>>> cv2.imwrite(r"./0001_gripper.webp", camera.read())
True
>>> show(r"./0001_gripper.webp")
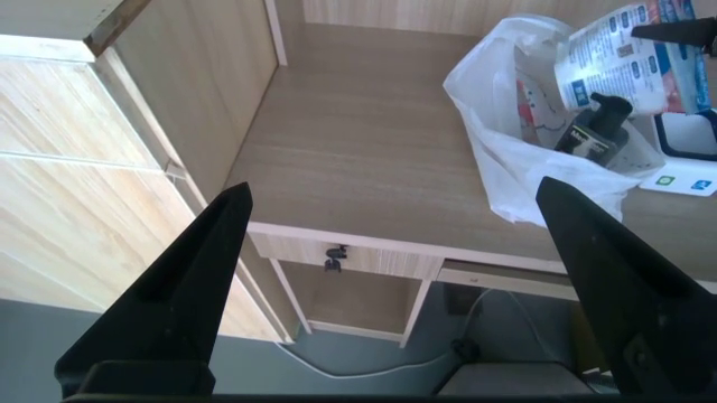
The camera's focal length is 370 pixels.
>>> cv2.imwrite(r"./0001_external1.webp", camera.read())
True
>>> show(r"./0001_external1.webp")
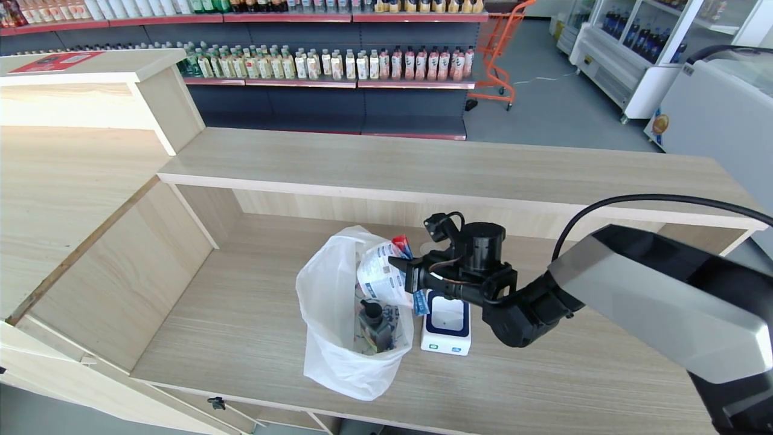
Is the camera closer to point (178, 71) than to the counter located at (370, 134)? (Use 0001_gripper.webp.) Yes
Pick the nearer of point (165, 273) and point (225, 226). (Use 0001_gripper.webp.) point (165, 273)
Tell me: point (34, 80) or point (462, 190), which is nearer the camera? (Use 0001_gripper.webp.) point (34, 80)
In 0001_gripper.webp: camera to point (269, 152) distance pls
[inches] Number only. 21.4
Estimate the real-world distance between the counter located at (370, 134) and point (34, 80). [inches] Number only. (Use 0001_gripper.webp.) 15.1
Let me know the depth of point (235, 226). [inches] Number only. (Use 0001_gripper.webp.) 4.7
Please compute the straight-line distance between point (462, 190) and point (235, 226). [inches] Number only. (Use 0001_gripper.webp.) 16.8
